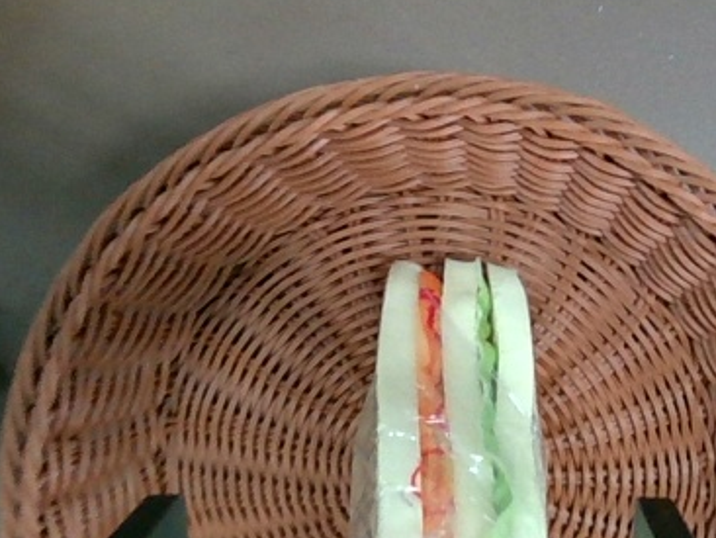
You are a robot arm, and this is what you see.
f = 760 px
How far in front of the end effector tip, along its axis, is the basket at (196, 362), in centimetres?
13.1 cm
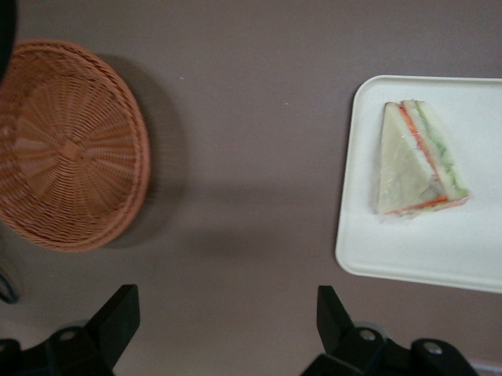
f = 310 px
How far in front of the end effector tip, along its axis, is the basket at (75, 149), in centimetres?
30.9 cm
